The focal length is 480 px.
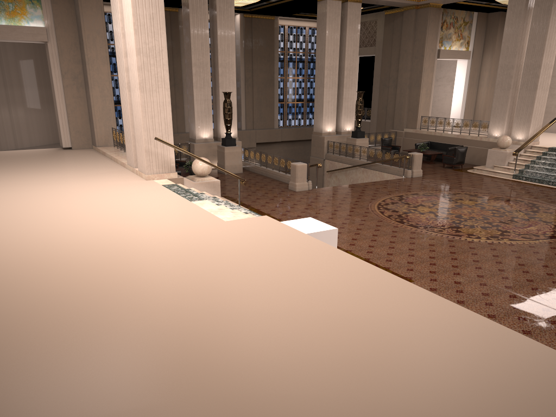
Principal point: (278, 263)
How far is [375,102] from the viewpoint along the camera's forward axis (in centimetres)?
2450

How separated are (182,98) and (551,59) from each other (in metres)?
16.1

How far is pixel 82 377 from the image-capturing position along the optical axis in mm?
3643

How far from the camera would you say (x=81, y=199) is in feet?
30.1

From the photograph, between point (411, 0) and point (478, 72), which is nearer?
point (411, 0)

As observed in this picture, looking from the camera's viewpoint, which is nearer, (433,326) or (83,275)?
(433,326)

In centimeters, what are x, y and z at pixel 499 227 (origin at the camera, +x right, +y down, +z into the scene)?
(510, -82, 1102)

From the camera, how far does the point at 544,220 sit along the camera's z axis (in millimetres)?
11618

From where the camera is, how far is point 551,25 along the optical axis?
1637 cm

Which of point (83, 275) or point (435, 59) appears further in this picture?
point (435, 59)

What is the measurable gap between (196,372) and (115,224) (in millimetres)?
4553

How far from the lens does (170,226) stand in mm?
7481

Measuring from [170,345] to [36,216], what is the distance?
17.0ft

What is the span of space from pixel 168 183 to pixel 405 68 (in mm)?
15928

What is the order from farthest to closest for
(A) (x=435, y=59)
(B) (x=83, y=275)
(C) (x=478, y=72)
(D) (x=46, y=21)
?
(C) (x=478, y=72)
(A) (x=435, y=59)
(D) (x=46, y=21)
(B) (x=83, y=275)

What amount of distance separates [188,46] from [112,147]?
473cm

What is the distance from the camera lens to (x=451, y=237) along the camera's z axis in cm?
1033

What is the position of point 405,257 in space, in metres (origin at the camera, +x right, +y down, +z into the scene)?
(2.42, -0.11, 9.06)

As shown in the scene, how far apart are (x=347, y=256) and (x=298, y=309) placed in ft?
5.65

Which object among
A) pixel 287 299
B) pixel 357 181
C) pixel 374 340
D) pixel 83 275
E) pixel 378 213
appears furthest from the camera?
pixel 357 181

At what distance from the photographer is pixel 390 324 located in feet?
14.7

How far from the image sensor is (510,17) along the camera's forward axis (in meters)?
17.4

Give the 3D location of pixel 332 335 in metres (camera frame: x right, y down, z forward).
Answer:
(0.49, 0.64, 4.28)
